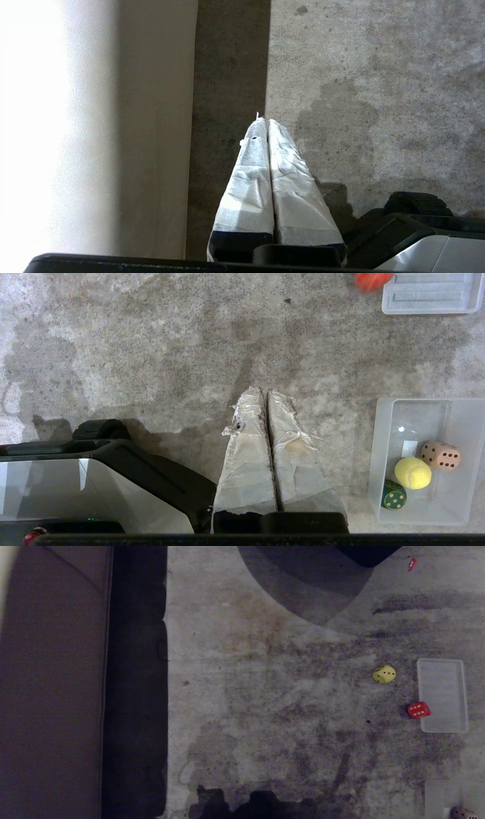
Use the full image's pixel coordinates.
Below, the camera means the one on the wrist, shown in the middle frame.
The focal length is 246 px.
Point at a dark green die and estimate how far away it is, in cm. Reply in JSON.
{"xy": [393, 498], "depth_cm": 52.9}
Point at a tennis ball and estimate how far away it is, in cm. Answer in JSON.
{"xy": [412, 472], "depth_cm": 51.3}
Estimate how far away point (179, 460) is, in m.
0.599
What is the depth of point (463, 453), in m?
0.505
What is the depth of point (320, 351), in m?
0.519
